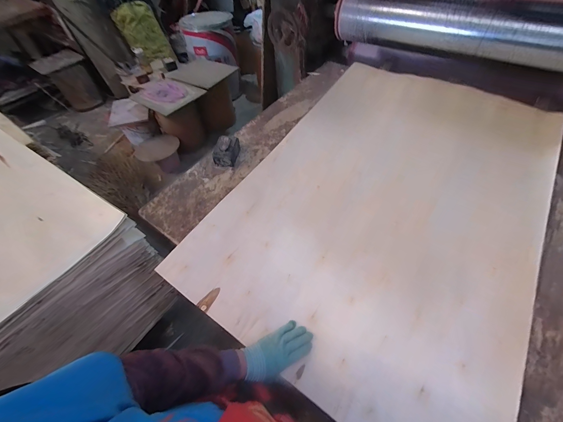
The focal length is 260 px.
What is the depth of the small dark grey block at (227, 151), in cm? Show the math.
Edges: (226, 135), (226, 167)
Real span: about 11.7 cm
Apparent span = 167 - 135 = 32 px
Distance = focal length * real span / apparent span = 260 * 11.7 / 32 = 95.1 cm
